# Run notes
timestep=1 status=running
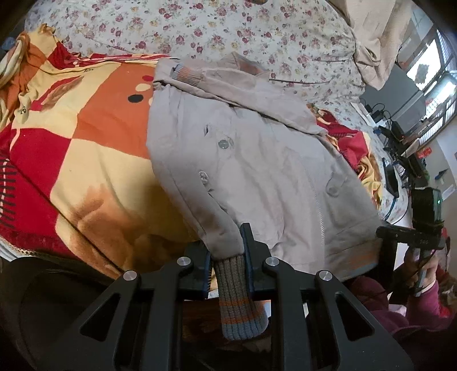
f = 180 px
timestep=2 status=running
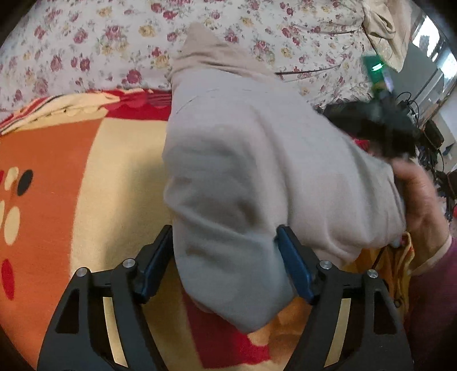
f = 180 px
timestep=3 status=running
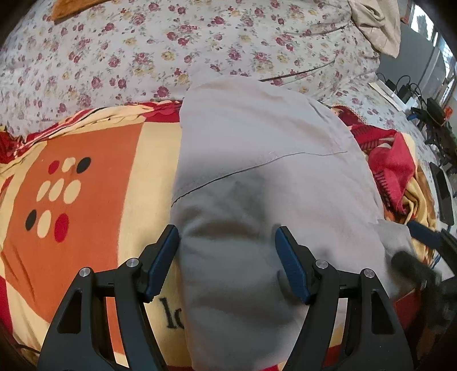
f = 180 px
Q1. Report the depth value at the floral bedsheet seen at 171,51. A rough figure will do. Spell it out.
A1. Twenty-six centimetres

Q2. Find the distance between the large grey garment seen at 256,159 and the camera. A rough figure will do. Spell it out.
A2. Thirteen centimetres

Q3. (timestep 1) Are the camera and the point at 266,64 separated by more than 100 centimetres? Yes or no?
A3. No

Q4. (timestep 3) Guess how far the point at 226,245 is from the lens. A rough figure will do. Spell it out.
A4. Ten centimetres

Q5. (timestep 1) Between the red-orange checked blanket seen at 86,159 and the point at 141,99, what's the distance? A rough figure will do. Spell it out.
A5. Fourteen centimetres

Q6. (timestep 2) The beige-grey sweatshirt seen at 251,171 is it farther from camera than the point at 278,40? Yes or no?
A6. No

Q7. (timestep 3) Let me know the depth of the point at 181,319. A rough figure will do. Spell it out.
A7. Eleven centimetres

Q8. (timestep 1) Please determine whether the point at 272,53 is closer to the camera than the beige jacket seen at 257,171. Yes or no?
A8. No

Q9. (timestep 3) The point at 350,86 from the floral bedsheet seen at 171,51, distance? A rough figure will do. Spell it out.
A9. Fifty centimetres

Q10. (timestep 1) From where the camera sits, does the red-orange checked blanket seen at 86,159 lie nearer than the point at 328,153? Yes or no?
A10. Yes

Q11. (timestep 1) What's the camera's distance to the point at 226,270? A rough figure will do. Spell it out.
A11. Nine centimetres

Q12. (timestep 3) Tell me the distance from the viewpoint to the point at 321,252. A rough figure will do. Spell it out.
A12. Eleven centimetres

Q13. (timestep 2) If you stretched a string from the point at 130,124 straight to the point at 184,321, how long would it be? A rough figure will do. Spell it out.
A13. Twenty centimetres

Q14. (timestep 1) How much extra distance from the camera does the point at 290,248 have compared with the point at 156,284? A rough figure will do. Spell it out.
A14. Fourteen centimetres

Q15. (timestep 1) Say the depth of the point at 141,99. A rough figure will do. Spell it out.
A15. Twenty-four centimetres

